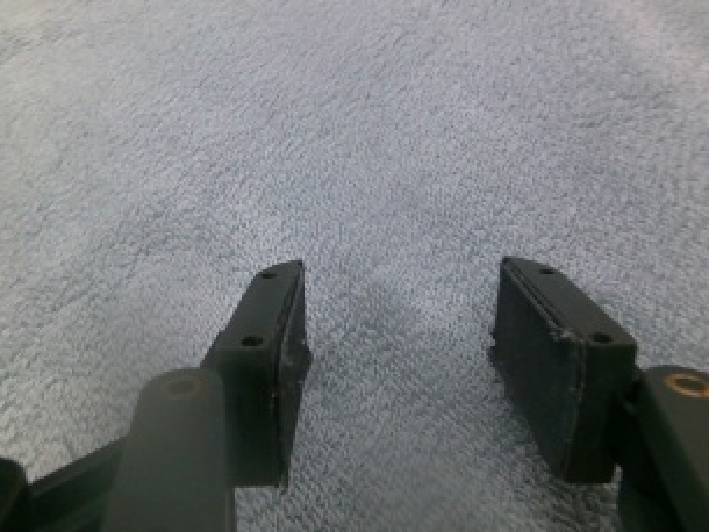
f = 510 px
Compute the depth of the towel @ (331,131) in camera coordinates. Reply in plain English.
The camera is 16.5 centimetres from the towel @ (331,131).
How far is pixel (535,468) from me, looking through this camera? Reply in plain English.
It's about 9.1 centimetres away.
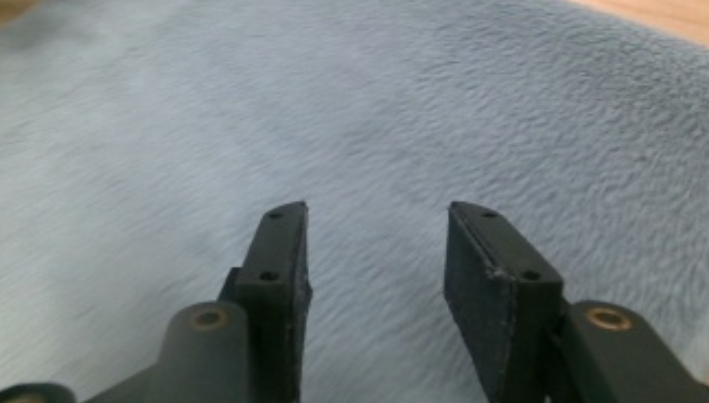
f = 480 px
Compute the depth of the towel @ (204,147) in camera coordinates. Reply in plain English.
The camera is 19.8 centimetres from the towel @ (204,147).
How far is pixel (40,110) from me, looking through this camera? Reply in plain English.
It's about 23.6 centimetres away.
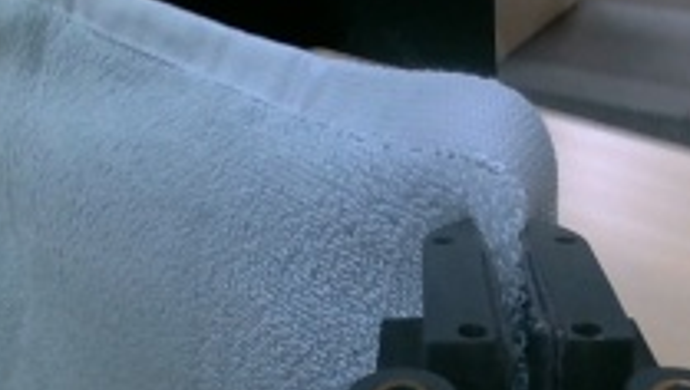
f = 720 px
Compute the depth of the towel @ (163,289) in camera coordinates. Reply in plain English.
The camera is 19.5 centimetres from the towel @ (163,289).
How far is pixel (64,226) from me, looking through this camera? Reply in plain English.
It's about 23.1 centimetres away.
